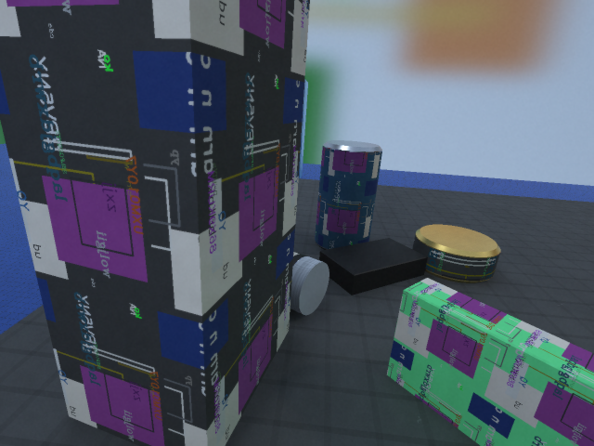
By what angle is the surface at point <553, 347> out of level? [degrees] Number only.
0

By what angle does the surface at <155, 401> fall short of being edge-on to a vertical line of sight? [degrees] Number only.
0

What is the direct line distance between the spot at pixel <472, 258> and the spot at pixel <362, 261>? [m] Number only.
0.108

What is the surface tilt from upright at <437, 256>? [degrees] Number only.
0

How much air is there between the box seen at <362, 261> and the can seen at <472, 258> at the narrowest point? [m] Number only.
0.005

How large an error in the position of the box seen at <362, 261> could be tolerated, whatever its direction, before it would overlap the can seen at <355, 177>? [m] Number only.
0.011

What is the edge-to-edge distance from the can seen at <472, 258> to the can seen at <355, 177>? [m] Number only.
0.049

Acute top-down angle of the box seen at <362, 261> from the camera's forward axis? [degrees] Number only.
59

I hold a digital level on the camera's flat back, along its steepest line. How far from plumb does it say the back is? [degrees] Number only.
20

